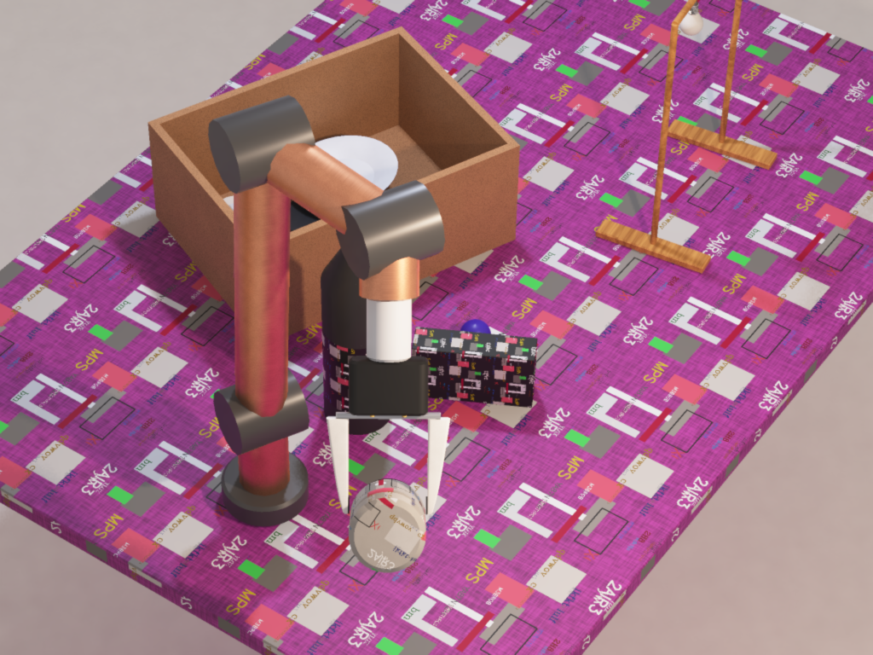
**Let me know the depth of the bulb at <692, 21>.**
roughly 3.24 m

**how far the jar at <387, 525> from the bulb at <692, 21>**
roughly 0.92 m

**How far is the jar at <387, 525> from where the picture was taken?**
roughly 2.66 m

**Calculate the distance from the surface at <415, 116> to the box at <478, 366>.**
roughly 0.52 m

**How far into the scene is the box at <478, 366>, counting from the camera?**
roughly 3.20 m

**Does the gap between the lens and the surface at <444, 604> exceed 2 m? Write 1 for yes and 0 for no.**
1

**Please report the distance between the lens and the surface at <288, 466>.**
roughly 3.08 m

